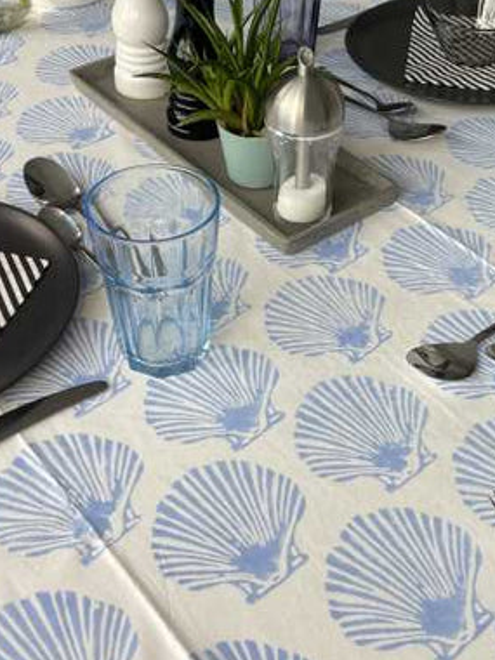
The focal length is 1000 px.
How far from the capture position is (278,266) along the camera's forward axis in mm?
845

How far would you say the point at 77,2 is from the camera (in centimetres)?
122

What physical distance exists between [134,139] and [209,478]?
1.41ft

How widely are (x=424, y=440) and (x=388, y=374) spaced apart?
0.22 feet

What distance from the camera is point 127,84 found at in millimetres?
1022

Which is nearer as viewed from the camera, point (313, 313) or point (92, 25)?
point (313, 313)

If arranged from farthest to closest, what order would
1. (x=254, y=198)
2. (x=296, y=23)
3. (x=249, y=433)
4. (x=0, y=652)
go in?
(x=296, y=23) → (x=254, y=198) → (x=249, y=433) → (x=0, y=652)

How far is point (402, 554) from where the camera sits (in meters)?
0.64

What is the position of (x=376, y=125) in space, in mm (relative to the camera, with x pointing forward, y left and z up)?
(1010, -132, 209)

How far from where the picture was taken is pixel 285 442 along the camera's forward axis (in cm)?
71

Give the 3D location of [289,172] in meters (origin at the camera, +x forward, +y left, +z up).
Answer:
(0.86, -0.04, 0.14)

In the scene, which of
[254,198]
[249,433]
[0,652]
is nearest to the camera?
[0,652]

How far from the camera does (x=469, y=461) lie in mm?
695

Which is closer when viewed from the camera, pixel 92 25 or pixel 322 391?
pixel 322 391

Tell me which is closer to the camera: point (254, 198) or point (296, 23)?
point (254, 198)

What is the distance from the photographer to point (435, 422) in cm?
72

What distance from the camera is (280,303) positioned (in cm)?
81

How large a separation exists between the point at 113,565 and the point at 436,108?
0.62 metres

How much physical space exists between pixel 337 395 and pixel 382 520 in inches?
4.4

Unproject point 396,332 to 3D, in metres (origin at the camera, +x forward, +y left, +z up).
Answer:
(0.79, -0.12, 0.00)

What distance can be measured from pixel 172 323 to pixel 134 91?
37 cm

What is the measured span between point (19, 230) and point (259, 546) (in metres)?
0.37

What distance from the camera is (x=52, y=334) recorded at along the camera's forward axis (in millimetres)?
764
